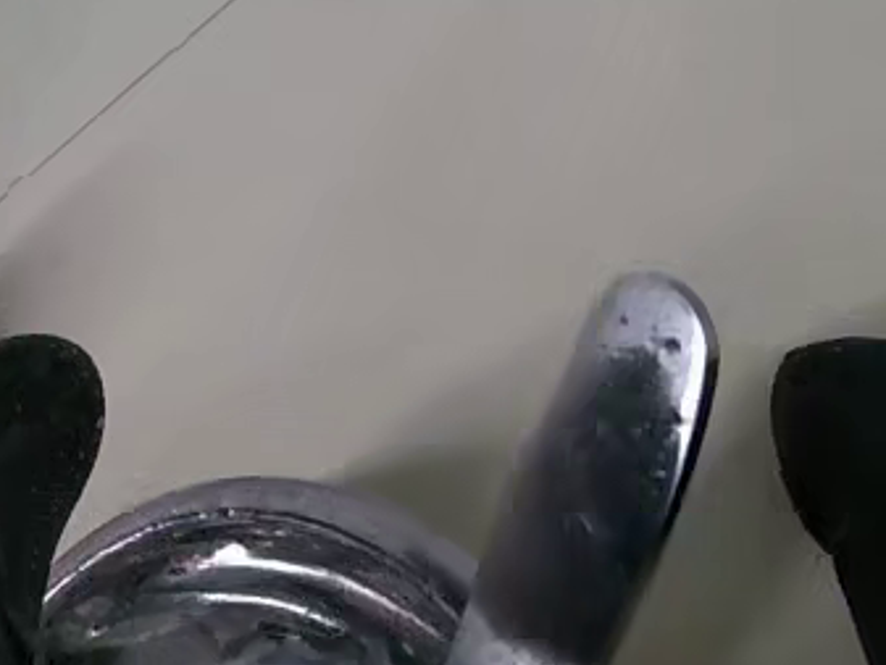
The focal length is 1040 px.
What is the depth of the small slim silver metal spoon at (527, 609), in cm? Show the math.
Actual span ≈ 1.2 cm
Opposite edges: (473, 589), (616, 642)
Apparent span = √((616 - 473)² + (642 - 589)²) = 153 px
Depth = focal length · actual span / apparent span = 1040 · 1.2 / 153 = 8.2 cm
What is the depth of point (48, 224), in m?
0.259
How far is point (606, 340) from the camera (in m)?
0.081
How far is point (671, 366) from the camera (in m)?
0.076
